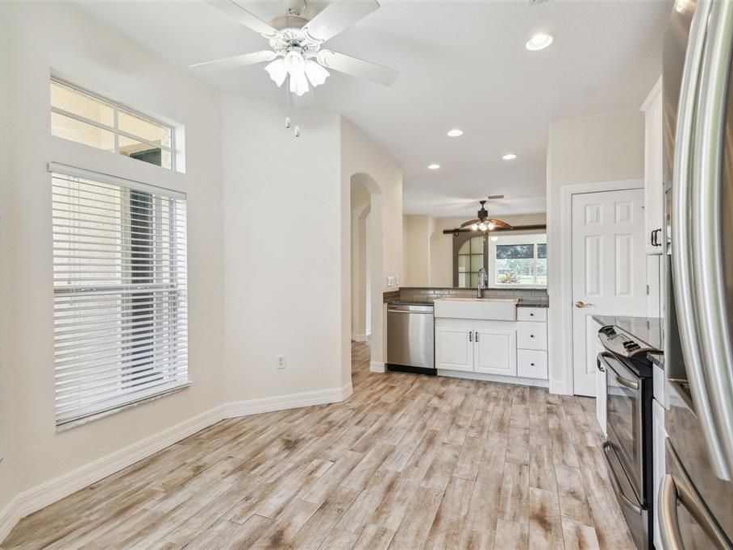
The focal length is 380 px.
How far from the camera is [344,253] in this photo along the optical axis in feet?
11.4

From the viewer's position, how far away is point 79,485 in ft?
6.91

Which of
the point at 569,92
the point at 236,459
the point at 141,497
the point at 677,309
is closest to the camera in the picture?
the point at 677,309

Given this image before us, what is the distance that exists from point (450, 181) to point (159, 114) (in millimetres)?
4317

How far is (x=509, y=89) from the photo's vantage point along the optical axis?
2.96 metres

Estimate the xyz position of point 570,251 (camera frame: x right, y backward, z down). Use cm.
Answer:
(194, -358, -23)

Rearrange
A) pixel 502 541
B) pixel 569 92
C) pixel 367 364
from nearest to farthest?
1. pixel 502 541
2. pixel 569 92
3. pixel 367 364

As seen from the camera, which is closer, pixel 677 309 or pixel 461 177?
pixel 677 309

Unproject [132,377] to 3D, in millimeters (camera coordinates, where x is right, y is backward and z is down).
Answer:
(-1503, -2446, 661)

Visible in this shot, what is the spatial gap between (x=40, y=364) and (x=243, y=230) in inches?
62.2

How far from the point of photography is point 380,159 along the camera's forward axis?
4.36m

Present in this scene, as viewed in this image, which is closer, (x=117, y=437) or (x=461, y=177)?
(x=117, y=437)

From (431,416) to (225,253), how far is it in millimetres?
2160

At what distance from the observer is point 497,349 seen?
4086 mm

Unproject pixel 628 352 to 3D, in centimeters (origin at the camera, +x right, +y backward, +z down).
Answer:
(105, -151, 31)

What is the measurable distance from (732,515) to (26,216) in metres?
2.68

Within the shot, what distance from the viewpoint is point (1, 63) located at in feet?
5.87

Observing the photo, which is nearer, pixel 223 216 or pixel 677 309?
pixel 677 309

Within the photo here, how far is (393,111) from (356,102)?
1.19ft

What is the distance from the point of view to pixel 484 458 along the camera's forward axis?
7.99 ft

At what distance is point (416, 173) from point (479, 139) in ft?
4.88

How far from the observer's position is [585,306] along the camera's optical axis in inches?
139

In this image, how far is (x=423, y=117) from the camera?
11.4 ft
